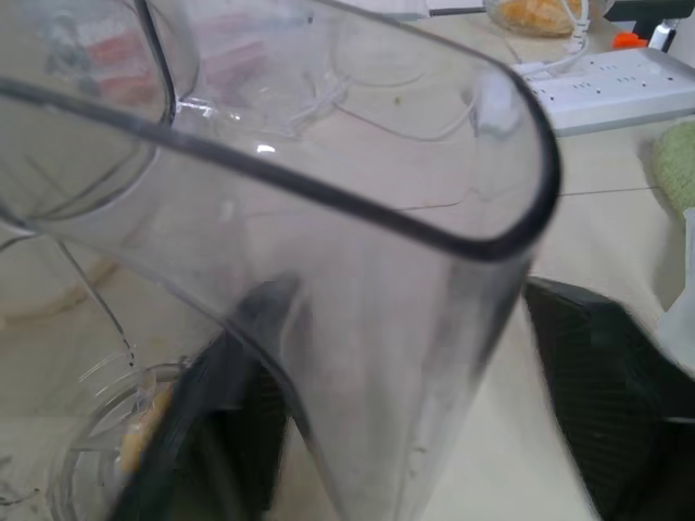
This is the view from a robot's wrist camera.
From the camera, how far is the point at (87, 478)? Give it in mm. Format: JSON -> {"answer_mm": 170}
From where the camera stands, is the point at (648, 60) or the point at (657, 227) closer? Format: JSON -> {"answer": "point at (657, 227)"}
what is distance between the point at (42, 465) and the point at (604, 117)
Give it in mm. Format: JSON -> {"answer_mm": 432}
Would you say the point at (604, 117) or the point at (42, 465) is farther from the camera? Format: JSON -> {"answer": "point at (604, 117)"}
